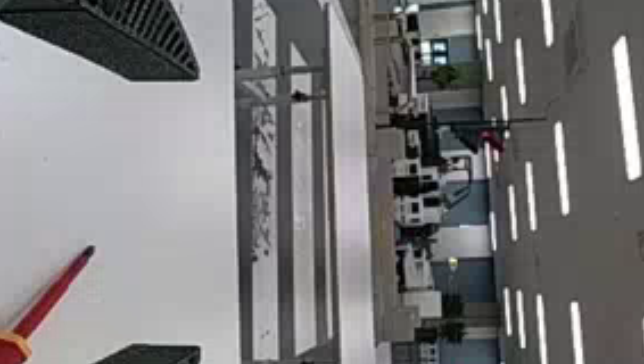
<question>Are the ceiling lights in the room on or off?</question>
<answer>The ceiling lights are on.</answer>
<question>Which is the more faraway one, the surface at x=306, y=69 or the surface at x=340, y=249?</question>
<answer>When the surface at x=306, y=69 and the surface at x=340, y=249 are compared by camera distance, the farther is the surface at x=306, y=69.</answer>
<question>For my depth test, please say which of the surface at x=433, y=208 and the surface at x=585, y=235 is the farther object.</question>
<answer>Measured from the camera, the farther of the surface at x=433, y=208 and the surface at x=585, y=235 is the surface at x=433, y=208.</answer>
<question>The screwdriver at x=28, y=319: less than 0.1 meters from camera? Reply YES or NO.</question>
<answer>NO</answer>
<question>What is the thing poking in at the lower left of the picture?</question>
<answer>It looks like a screwdriver with a red shaft and a dark tip.</answer>
<question>Estimate how far from the lens the surface at x=601, y=230 is.</question>
<answer>The surface at x=601, y=230 sits 4.97 meters from the camera.</answer>
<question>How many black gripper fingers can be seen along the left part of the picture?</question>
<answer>There are two black gripper fingers, one at the top and one at the bottom.</answer>
